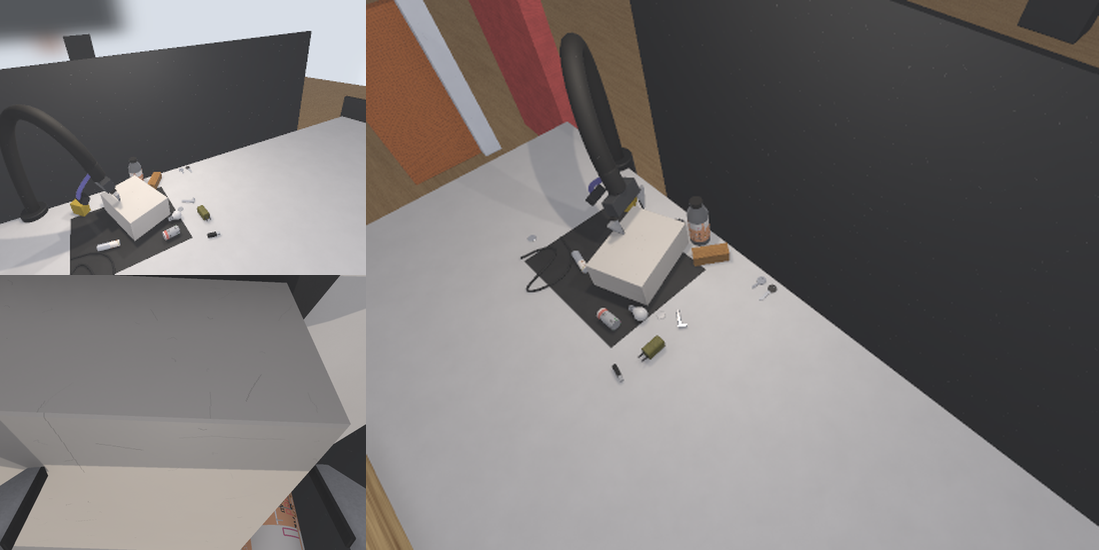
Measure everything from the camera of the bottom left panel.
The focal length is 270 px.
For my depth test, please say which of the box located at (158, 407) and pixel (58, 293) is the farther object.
Pixel (58, 293).

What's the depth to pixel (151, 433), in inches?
About 2.8 inches.

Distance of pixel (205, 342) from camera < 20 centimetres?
Yes.

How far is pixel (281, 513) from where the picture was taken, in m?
About 0.193 metres.

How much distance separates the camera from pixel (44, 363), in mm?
About 78 millimetres.

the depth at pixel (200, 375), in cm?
About 7.7 centimetres.

